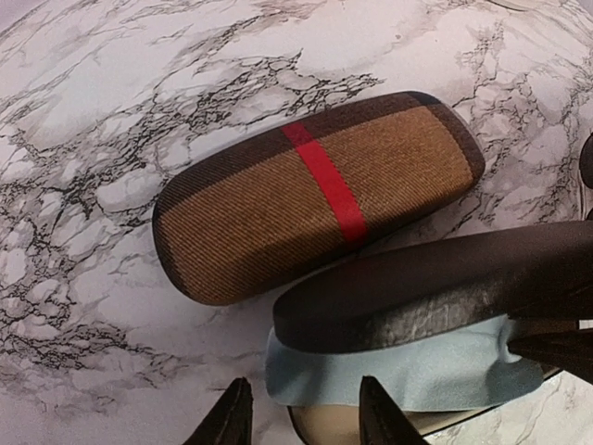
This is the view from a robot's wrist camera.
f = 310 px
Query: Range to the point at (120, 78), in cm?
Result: 17.5
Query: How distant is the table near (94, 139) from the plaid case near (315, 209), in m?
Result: 0.150
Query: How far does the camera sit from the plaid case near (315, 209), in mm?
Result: 109
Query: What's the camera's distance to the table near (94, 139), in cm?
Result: 15.8
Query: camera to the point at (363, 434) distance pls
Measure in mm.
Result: 84
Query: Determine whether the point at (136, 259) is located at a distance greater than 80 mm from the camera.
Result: Yes.
